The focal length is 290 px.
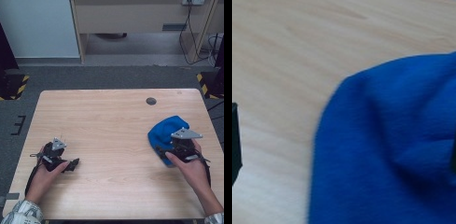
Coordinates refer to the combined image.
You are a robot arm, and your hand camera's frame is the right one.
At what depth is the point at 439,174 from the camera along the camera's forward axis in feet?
0.538

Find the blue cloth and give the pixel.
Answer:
[454, 140]

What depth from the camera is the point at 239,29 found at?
0.256m

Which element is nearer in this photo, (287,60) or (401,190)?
(401,190)

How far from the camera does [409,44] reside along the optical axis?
10.04 inches

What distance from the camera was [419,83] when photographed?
18.8 centimetres

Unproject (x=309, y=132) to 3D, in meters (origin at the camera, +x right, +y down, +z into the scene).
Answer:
(-0.024, 0.014, 0.196)

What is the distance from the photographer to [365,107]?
0.193 m

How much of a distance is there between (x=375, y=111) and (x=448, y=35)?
128 mm

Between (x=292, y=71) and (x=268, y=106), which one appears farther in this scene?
(x=292, y=71)

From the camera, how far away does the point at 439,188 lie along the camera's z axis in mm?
166

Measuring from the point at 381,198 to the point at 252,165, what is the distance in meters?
0.082

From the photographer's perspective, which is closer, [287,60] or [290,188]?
[290,188]

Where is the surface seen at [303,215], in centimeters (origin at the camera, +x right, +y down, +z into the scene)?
(-2.3, 5.9, 16.4)

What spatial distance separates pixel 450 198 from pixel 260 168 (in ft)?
0.369

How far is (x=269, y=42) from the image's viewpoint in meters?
0.247

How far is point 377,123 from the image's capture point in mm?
187
